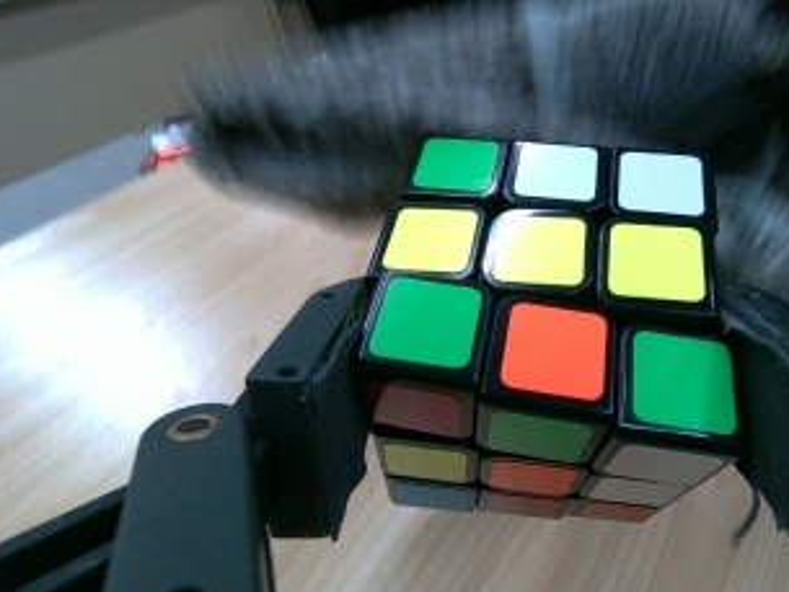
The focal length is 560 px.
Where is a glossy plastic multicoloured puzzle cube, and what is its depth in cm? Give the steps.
Pixel: (547, 355)
Edges: (368, 319), (724, 341)
Apparent size = √((724 - 368)² + (341 - 319)²) = 357 px
True size ≈ 5.5 cm
Distance from the camera = focal length · true size / apparent size = 560 · 5.5 / 357 = 8.6 cm
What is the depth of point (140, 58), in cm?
142.0
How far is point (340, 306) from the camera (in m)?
0.091
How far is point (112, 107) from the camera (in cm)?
139.5
